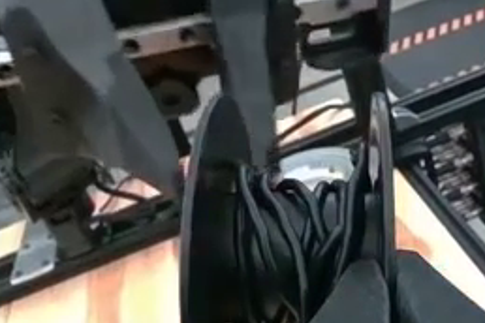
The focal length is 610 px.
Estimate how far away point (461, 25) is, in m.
2.782
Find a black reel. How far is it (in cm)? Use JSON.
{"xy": [277, 231], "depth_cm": 12.5}
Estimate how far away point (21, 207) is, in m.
0.630
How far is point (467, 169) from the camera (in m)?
0.778
